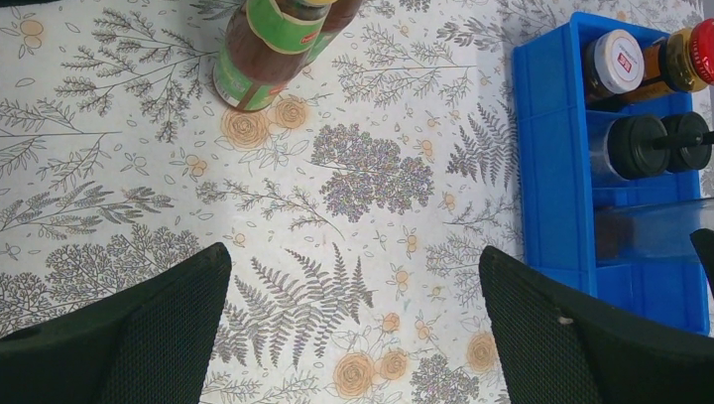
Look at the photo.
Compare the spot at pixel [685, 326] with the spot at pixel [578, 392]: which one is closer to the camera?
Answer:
spot at pixel [578, 392]
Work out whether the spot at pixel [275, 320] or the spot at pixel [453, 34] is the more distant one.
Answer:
spot at pixel [453, 34]
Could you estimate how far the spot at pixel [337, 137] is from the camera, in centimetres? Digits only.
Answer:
38.7
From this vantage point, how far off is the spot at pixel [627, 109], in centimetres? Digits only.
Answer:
52.8
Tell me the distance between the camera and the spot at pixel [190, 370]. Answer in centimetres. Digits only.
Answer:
11.4
